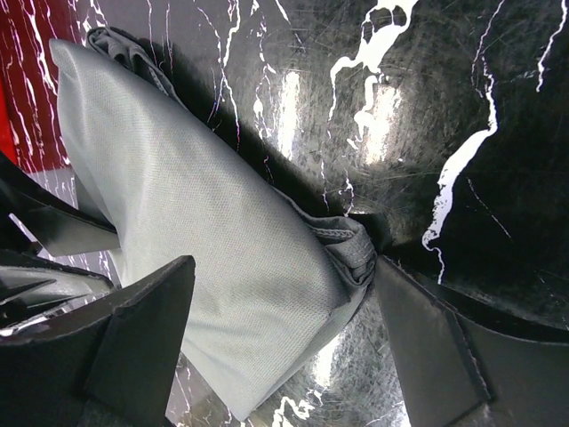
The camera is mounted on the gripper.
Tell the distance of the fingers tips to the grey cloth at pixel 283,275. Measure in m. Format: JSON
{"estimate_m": 0.016}

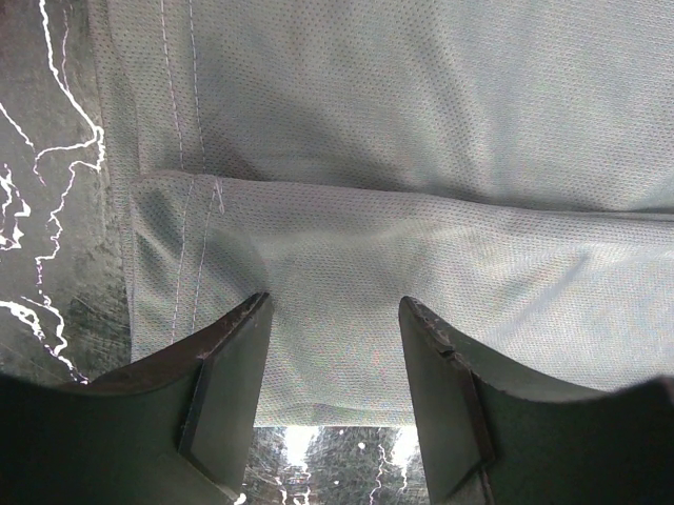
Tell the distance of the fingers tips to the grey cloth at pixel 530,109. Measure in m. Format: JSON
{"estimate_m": 0.094}

